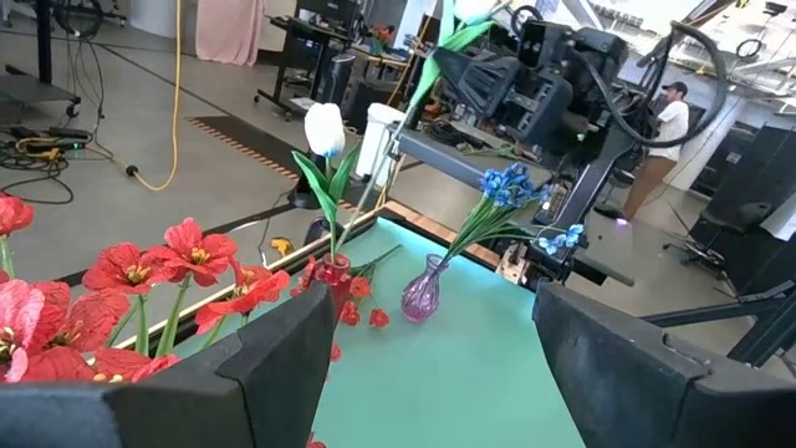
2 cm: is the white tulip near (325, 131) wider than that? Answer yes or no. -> Yes.
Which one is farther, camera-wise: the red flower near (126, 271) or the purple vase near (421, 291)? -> purple vase
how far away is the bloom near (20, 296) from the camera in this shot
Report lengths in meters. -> 0.120
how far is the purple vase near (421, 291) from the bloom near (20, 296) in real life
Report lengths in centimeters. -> 53.6
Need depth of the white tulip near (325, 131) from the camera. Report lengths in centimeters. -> 34.0
